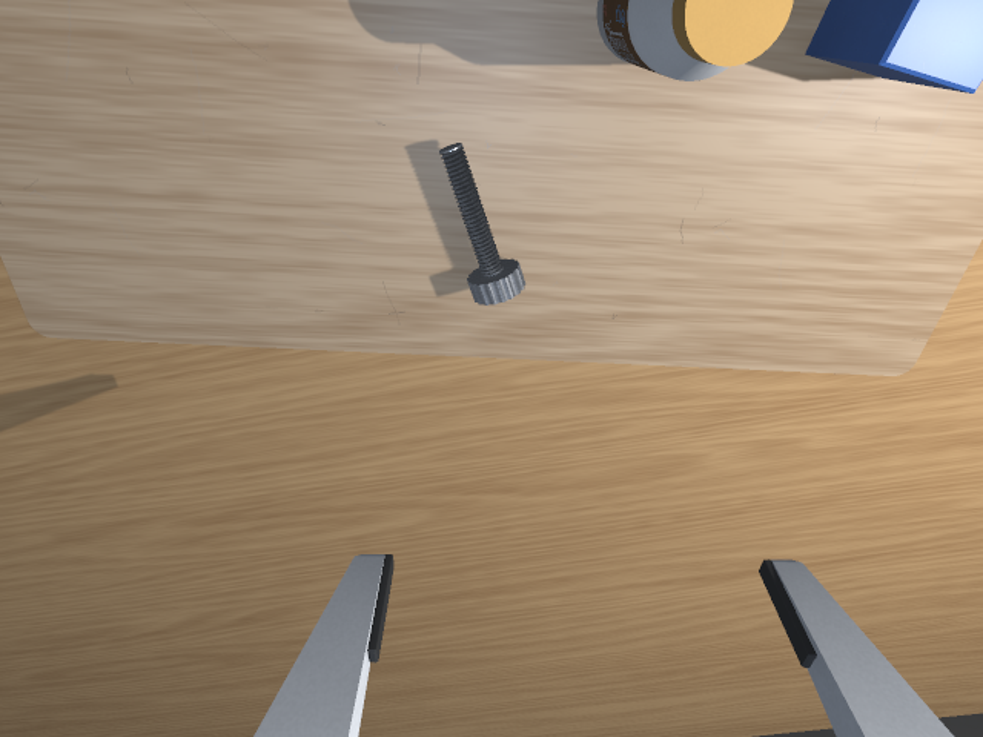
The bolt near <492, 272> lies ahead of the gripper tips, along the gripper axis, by 18 centimetres.
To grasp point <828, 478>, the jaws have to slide right.
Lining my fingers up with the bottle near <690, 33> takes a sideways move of 4 centimetres right.
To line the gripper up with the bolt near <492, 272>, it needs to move 2 centimetres left.
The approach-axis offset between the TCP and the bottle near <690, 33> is 10 centimetres.
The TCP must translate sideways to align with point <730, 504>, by 15 centimetres right.
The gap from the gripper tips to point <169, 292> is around 28 centimetres.
